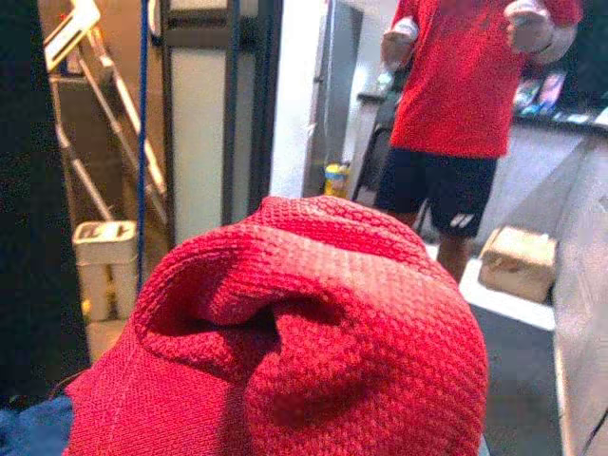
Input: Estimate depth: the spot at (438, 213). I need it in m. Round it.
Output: 1.16 m
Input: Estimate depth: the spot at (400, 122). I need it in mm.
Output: 1160 mm
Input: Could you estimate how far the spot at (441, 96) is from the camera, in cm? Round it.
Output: 106 cm
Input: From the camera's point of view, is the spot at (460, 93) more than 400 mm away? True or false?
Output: true
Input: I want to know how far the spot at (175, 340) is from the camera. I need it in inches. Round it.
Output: 3 in
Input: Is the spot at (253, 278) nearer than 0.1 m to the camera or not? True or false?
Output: true
